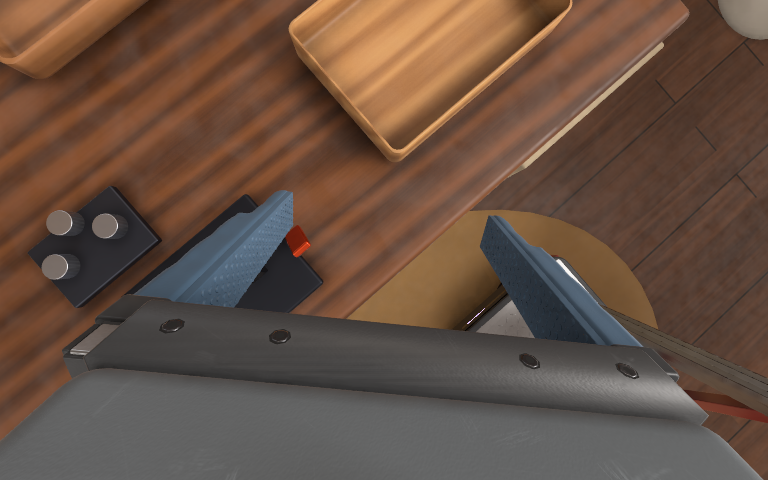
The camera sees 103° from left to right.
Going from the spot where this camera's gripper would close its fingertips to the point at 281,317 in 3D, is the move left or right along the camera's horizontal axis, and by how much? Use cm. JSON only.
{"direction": "left", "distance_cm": 2.9}

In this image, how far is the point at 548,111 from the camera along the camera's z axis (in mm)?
457

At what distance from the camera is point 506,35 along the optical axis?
453mm

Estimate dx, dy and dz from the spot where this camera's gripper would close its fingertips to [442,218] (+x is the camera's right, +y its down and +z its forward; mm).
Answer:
(81, -18, 238)

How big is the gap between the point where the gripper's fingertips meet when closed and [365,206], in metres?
0.239

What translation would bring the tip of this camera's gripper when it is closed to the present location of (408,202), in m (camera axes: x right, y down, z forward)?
(0.031, -0.041, 0.237)

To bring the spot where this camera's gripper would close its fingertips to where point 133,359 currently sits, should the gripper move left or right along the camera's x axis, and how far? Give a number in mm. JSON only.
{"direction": "left", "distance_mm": 53}

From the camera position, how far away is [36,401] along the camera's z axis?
1.365 ft

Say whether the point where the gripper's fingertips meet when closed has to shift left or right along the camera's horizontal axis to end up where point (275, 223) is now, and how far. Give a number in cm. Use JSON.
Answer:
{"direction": "left", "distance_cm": 6.4}

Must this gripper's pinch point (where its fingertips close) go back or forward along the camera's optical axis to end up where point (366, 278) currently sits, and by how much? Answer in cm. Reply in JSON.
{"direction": "forward", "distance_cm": 23.1}

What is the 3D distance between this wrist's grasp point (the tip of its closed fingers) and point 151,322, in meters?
0.152

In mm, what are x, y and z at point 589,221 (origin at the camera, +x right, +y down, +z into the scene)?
(837, -75, 1259)

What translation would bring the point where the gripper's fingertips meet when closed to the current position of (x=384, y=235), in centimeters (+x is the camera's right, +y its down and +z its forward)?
(-0.3, 0.7, 23.4)

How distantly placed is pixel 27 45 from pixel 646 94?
1822mm

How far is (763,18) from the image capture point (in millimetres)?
1249

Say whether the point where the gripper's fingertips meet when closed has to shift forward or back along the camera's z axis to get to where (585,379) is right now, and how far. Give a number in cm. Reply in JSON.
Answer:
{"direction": "back", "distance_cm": 13.8}

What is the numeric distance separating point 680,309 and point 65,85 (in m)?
1.919

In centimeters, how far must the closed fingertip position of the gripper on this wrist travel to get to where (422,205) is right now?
24.6

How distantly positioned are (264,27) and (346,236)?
0.322 meters

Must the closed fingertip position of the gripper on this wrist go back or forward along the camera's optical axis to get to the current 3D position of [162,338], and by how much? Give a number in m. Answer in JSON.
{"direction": "back", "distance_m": 0.142}
